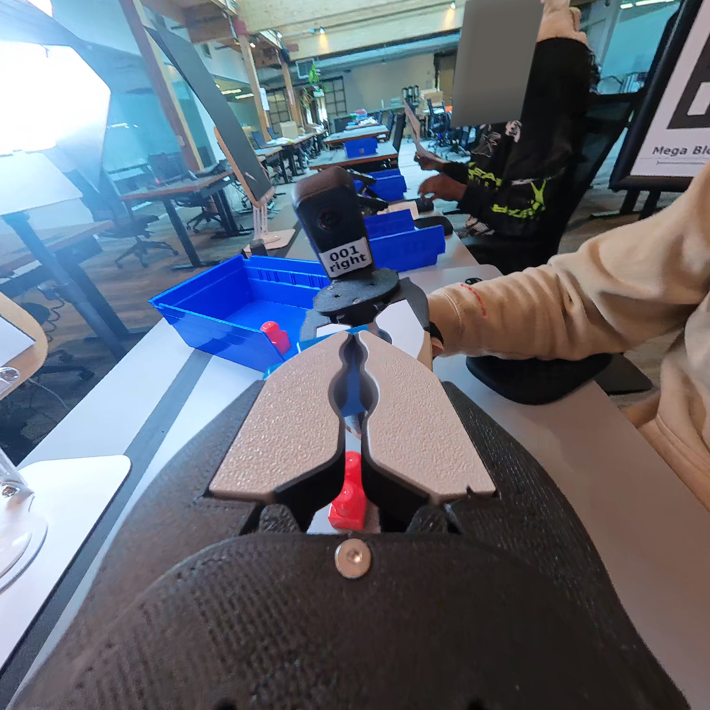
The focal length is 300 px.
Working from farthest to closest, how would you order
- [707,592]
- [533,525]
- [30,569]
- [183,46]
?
[183,46] > [30,569] > [707,592] > [533,525]

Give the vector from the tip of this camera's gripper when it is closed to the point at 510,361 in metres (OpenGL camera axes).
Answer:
(0.205, -0.017, -0.249)

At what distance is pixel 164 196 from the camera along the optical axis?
2721 mm

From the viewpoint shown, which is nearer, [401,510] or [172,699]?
[172,699]

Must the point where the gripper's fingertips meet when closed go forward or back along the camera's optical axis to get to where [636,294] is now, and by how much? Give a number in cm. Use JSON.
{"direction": "forward", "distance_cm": 16.1}

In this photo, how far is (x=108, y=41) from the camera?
4301 millimetres

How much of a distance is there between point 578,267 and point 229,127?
43.85 inches

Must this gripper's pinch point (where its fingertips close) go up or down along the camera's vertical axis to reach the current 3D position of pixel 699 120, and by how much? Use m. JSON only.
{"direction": "up", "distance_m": 0.365}

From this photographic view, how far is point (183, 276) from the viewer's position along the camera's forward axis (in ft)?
10.034

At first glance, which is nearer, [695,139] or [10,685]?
[10,685]

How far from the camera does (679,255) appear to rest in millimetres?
287

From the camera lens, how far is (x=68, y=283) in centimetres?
57.1

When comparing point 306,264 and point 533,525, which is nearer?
point 533,525

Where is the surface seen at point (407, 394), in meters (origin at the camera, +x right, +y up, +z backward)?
(0.016, -0.012, -0.091)

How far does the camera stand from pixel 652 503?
0.861 feet

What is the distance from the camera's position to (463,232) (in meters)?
1.117

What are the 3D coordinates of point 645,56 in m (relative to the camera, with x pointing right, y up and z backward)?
(3.701, 3.804, -3.790)

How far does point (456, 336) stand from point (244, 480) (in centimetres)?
31.6

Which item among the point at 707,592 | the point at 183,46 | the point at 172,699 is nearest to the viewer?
the point at 172,699

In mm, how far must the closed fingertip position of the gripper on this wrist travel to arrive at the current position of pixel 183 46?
1229

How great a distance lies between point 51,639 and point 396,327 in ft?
1.241

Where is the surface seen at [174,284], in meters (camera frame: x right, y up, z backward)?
(-1.770, 0.692, -2.925)

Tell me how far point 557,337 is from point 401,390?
351 mm

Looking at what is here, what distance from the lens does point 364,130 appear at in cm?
346.2

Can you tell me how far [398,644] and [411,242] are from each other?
75.8 centimetres

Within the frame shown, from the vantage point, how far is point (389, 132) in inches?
132.19

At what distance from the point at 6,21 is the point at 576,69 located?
1111mm
